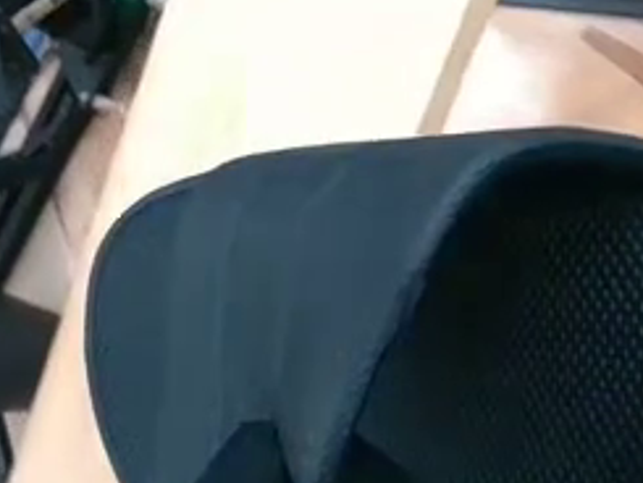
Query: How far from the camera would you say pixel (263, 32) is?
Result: 0.369 m
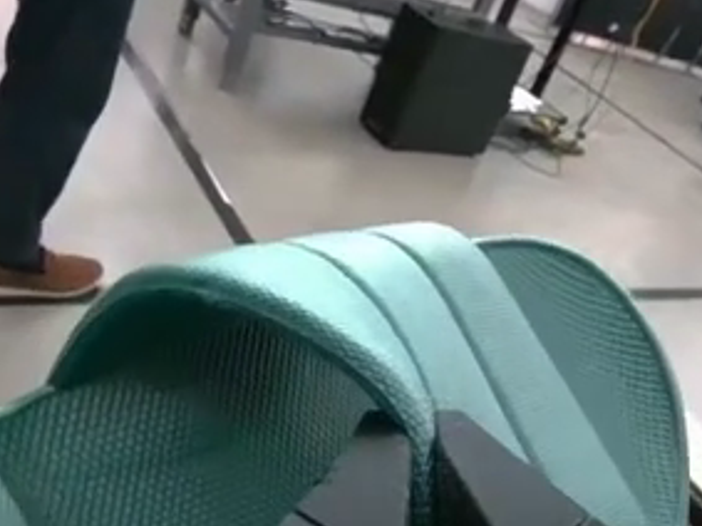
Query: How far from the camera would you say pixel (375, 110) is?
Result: 3.504 m
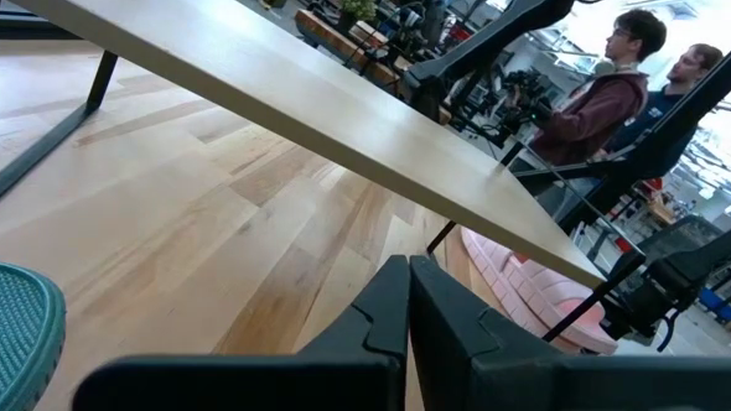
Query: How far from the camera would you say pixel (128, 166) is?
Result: 0.341 m
